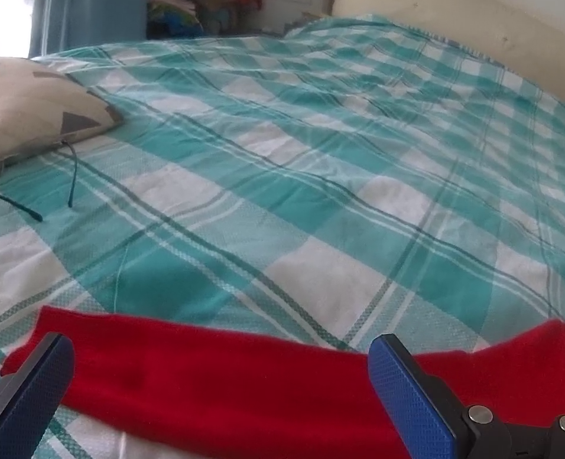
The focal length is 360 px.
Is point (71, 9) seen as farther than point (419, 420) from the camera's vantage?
Yes

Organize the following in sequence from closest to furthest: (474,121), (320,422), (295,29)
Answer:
(320,422), (474,121), (295,29)

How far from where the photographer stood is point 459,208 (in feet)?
1.36

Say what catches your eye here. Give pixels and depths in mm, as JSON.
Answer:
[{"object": "patterned cushion", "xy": [18, 107], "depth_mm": 336}]

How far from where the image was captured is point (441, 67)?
3.910 ft

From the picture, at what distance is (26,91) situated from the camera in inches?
14.27

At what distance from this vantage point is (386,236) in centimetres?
33.4

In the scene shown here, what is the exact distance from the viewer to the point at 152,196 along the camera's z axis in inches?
12.44

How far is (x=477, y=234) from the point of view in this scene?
0.37 m

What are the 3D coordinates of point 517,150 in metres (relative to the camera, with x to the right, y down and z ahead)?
(0.677, -0.218, 0.861)

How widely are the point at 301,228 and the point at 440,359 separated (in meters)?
0.16

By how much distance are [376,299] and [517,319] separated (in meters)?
0.15

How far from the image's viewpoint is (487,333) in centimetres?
26.0

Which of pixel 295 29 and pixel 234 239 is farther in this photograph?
pixel 295 29

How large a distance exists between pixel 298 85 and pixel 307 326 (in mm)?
610

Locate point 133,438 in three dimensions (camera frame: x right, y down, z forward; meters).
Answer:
(-0.069, 0.104, 0.147)

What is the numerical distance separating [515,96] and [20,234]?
1.46 m

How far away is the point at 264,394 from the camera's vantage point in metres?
0.18
